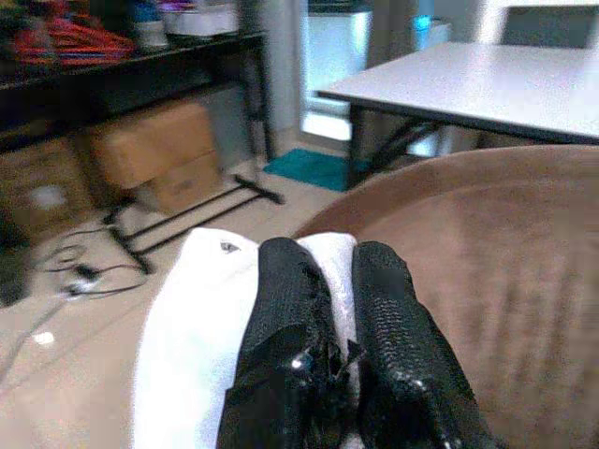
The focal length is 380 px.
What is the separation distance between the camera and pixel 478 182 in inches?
18.53

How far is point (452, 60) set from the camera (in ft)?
3.185

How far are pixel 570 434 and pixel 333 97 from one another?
25.47 inches

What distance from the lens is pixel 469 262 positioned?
44.6 cm

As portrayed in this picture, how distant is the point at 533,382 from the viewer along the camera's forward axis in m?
0.442

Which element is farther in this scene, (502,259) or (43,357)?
(43,357)

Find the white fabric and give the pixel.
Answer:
(342, 272)

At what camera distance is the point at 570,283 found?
0.420 metres

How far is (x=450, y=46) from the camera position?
111.0 centimetres

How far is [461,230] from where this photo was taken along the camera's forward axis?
45.1cm

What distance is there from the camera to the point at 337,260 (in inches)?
3.22

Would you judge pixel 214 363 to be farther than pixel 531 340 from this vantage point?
No

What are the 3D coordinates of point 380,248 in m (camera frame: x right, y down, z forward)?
(0.019, 0.007, 0.089)

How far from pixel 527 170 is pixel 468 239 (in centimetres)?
11.9

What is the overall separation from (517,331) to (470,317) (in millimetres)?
52

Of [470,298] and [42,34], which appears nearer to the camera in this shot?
[470,298]

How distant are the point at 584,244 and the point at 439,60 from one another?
2.335 ft

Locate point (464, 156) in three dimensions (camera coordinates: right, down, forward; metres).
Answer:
(0.215, -0.084, 0.503)
